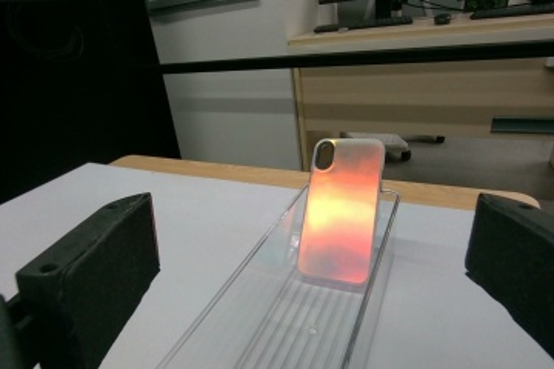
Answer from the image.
With the gripper camera view in mind, would the phone located at [337, 236] be narrower than 0.04 m? Write 1 for yes and 0 for no.
Answer: 0
Moving the phone located at [337, 236] toward the case located at [280, 320]: up or down, as seen in the picture?
Answer: Down
